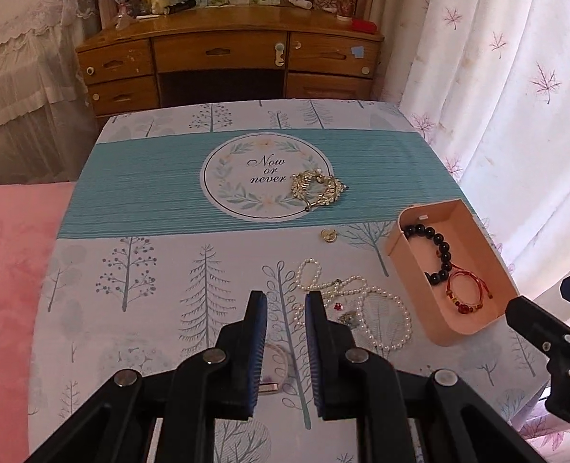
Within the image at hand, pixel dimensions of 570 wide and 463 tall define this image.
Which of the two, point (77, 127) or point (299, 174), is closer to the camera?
point (299, 174)

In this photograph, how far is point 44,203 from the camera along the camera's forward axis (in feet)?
1.75

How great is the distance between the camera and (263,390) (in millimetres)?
259

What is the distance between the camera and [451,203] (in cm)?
37.0

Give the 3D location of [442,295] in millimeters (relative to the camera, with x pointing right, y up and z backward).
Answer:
(198, -83, -328)

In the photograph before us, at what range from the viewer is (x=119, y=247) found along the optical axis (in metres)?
0.35

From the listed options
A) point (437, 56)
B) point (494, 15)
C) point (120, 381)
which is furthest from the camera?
point (437, 56)

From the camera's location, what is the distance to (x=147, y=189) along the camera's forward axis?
1.353 ft

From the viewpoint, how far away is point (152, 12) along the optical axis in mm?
980

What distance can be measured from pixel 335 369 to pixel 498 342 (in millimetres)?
351

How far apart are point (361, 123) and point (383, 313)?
0.40 m

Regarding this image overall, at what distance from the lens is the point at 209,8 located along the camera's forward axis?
105.9cm

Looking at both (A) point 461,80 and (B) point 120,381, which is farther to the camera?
(A) point 461,80

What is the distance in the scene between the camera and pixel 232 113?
0.55 meters

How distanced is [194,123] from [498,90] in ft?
2.14

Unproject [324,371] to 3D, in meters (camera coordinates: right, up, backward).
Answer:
(0.011, -0.041, -0.078)

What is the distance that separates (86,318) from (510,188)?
28.12 inches

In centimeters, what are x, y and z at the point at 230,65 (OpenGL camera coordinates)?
(-20.0, 60.4, -93.6)

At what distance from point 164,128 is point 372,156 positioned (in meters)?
0.40

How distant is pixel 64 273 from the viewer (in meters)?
0.31

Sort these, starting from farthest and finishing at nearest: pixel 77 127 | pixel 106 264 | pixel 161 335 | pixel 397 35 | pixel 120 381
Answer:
1. pixel 77 127
2. pixel 397 35
3. pixel 106 264
4. pixel 161 335
5. pixel 120 381

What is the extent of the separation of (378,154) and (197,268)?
1.197 ft
